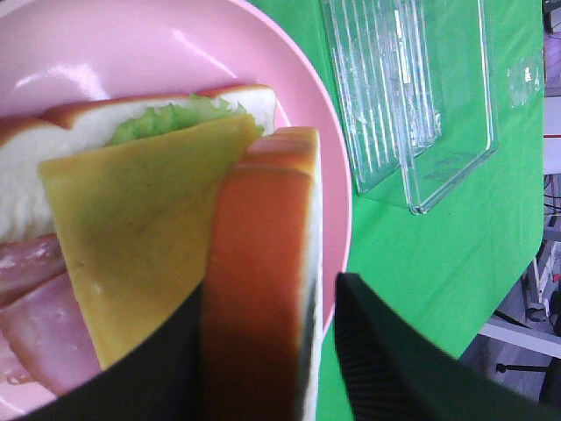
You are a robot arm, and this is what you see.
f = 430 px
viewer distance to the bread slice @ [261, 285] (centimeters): 7.4
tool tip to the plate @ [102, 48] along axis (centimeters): 7.2
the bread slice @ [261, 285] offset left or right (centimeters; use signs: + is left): +0.3
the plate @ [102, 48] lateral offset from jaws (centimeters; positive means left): +6.6
